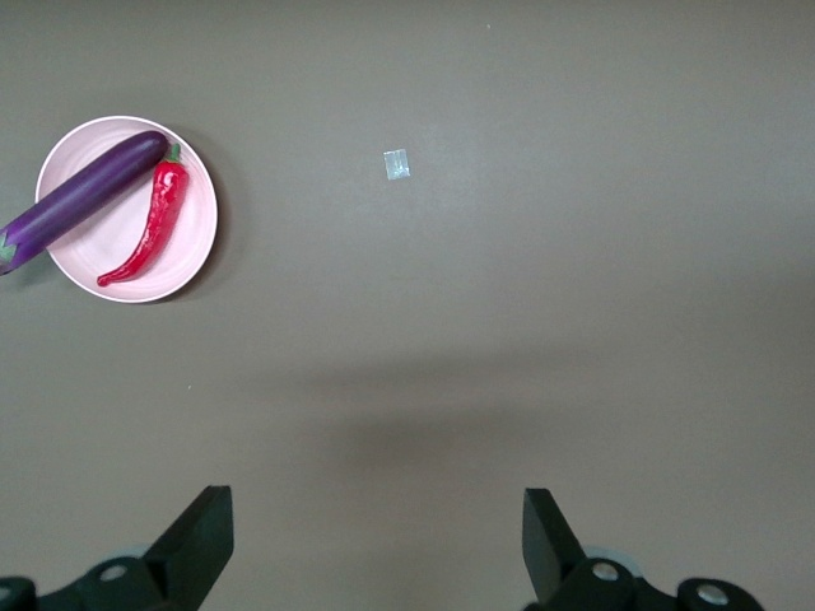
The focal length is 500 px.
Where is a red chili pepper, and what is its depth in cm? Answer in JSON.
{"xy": [171, 178], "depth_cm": 52.0}
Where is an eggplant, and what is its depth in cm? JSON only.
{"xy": [120, 166], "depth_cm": 51.0}
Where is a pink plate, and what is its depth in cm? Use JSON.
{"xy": [97, 245], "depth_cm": 55.4}
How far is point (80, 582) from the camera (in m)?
0.10
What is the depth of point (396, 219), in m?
0.55
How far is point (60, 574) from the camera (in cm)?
60.7
